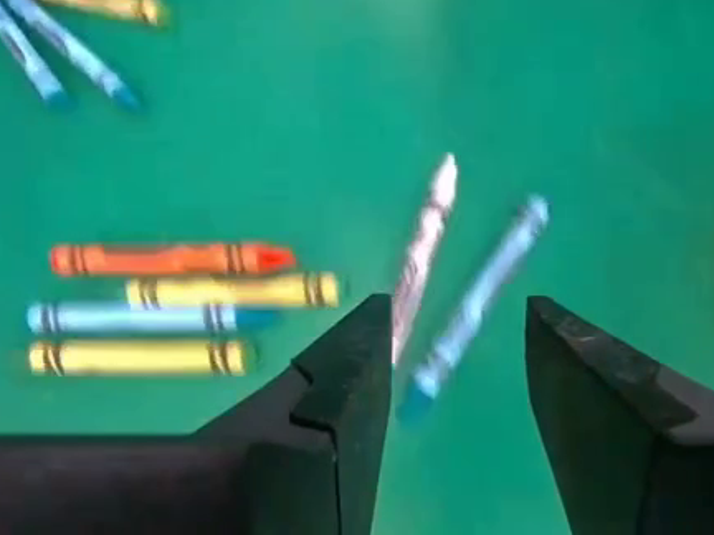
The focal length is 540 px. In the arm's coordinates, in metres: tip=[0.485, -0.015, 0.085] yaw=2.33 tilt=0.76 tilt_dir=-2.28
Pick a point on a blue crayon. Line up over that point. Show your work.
Blue crayon: pixel (470, 299)
Spot straight below the gripper: (474, 380)
Gap right in the picture ≈ 0.000 m
Gap up in the picture ≈ 0.026 m
Picture right, in the arm's axes = (cos(yaw), sin(yaw)) = (cos(2.33), sin(2.33)) = (-0.688, 0.725)
Picture up, in the arm's axes = (-sin(yaw), cos(yaw)) = (-0.725, -0.688)
Move = gap right × picture right + gap up × picture up = 0.000 × (-0.688, 0.725) + 0.026 × (-0.725, -0.688) = (-0.019, -0.018) m
New position = tip + move = (0.485, -0.015) + (-0.019, -0.018) = (0.466, -0.033) m
Distance to move = √((-0.019)² + (-0.018)²) = 0.026 m
Lined up before moving (within 0.02 m)? 0.026 ≥ 0.02, so no
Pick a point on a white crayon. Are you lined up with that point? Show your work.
White crayon: pixel (422, 258)
Spot straight below the gripper: (474, 380)
Gap right in the picture ≈ -0.016 m
Gap up in the picture ≈ 0.041 m
Picture right, in the arm's axes = (cos(yaw), sin(yaw)) = (cos(2.33), sin(2.33)) = (-0.688, 0.725)
Picture up, in the arm's axes = (-sin(yaw), cos(yaw)) = (-0.725, -0.688)
Move = gap right × picture right + gap up × picture up = -0.016 × (-0.688, 0.725) + 0.041 × (-0.725, -0.688) = (-0.019, -0.040) m
New position = tip + move = (0.485, -0.015) + (-0.019, -0.040) = (0.466, -0.055) m
Distance to move = √((-0.019)² + (-0.040)²) = 0.044 m
Lined up (within 0.02 m)? 0.044 ≥ 0.02, so no
